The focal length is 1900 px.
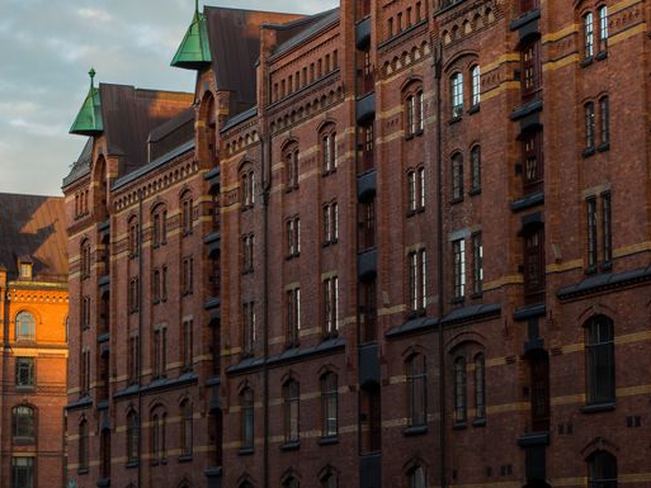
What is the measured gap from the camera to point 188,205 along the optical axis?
69.5m

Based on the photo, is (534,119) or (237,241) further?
(237,241)

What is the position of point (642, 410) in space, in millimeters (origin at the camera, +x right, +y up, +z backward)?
(6664, -3492, -39842)

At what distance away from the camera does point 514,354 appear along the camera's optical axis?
45396 mm

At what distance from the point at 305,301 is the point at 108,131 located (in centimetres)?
2283

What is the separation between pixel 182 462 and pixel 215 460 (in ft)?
8.85

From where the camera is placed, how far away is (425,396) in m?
50.4

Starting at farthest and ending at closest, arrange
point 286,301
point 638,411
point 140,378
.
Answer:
point 140,378
point 286,301
point 638,411

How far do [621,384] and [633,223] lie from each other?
347 cm

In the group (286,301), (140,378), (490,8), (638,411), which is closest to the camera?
(638,411)

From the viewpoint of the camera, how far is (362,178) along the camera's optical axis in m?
55.3

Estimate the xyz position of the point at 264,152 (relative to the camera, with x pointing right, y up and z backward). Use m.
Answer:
(-2.01, 3.01, -62.65)

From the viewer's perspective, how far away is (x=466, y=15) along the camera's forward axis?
160 ft

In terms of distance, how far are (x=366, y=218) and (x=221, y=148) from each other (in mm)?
12416

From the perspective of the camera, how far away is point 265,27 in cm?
6395

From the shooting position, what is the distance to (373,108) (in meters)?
54.5

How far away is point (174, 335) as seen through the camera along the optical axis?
230ft

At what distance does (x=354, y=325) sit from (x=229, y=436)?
36.8 feet

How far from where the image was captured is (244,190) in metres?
64.8

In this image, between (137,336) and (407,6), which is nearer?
(407,6)

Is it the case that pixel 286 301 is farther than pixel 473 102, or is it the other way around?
pixel 286 301

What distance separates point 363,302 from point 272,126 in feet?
30.4

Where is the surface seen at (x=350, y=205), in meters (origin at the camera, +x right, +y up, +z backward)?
(0.74, 1.11, -55.46)
